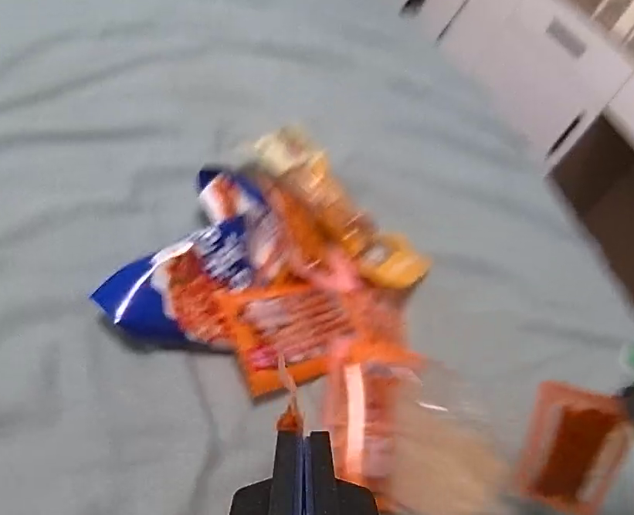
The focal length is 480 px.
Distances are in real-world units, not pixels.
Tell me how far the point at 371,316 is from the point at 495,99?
1202 mm

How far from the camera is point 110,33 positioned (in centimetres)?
48.0

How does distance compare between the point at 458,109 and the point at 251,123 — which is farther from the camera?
the point at 458,109

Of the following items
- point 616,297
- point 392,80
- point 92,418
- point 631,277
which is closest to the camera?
point 92,418

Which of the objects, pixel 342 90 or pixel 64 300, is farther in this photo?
pixel 342 90

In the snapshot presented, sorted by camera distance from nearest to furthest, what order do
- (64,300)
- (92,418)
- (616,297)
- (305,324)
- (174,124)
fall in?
(92,418), (64,300), (305,324), (174,124), (616,297)

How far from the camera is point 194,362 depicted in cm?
28.4

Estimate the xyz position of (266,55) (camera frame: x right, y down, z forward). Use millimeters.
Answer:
(-62, -259, 566)

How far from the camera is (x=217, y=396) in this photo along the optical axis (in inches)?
10.86

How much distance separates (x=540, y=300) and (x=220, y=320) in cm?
34.9

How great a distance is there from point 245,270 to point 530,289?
0.319m

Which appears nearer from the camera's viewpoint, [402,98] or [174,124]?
[174,124]

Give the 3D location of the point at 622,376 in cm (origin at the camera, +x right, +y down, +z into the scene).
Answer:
(35.4, 12.5, 45.5)

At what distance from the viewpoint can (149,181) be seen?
0.361 m

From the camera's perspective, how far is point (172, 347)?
0.284 meters

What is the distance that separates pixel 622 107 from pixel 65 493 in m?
1.296

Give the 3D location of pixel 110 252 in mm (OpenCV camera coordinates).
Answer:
(-142, -6, 308)

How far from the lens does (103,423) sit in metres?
0.236

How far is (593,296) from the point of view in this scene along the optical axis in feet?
1.739

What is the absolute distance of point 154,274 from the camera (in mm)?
274

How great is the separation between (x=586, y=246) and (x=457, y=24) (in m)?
1.073

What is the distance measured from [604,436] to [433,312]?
21.4 cm

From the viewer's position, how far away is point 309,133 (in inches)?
18.92
